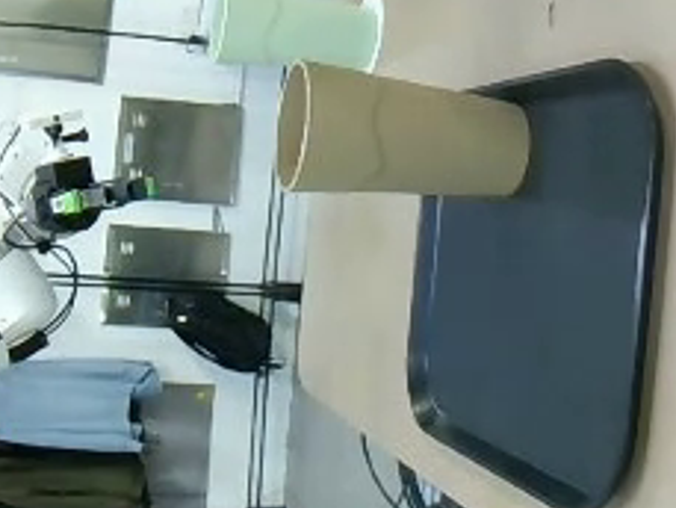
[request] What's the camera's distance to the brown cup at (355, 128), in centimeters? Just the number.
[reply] 65.0
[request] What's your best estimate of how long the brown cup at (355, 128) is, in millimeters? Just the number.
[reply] 167
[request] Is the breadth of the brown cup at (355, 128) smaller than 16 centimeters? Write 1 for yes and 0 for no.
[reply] 1
